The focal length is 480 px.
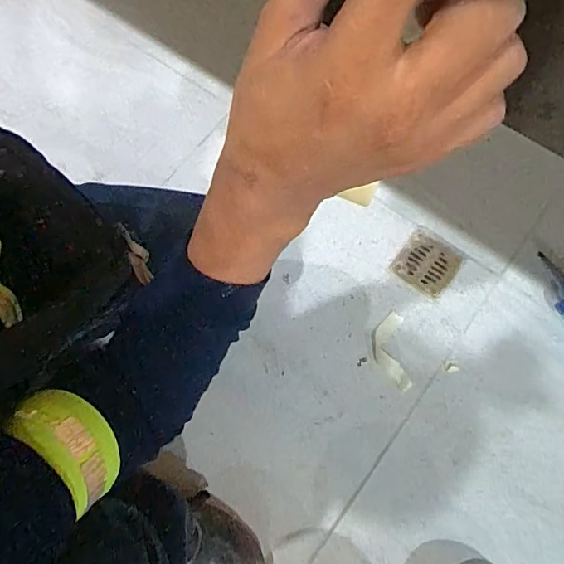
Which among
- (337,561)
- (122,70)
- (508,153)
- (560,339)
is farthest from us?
(122,70)

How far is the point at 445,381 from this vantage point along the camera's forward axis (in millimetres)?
784

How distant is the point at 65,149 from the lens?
3.120 ft

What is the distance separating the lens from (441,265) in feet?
2.779

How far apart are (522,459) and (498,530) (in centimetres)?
11.5

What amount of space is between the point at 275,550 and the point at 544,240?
2.215 ft

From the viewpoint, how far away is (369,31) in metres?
0.161

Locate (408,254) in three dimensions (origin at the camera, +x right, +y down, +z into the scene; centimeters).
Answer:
(22.6, -5.0, 85.6)

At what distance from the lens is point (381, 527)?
2.309 feet

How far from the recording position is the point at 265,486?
742mm

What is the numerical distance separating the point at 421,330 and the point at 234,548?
44.2cm

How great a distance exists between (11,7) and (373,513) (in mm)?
1274

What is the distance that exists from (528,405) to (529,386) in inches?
1.15

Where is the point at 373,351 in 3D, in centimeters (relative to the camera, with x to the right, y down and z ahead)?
(15.3, 11.6, 80.0)

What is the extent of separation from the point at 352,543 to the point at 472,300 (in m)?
0.434

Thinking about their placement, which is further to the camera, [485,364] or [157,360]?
[485,364]

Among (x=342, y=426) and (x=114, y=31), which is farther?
(x=114, y=31)

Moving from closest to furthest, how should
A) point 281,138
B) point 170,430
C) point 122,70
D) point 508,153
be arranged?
point 281,138 < point 170,430 < point 508,153 < point 122,70

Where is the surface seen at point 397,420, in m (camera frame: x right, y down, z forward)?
(0.185, 0.222, 0.766)

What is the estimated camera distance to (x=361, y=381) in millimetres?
787

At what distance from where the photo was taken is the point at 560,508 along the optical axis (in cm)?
72.6

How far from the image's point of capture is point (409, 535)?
703 mm
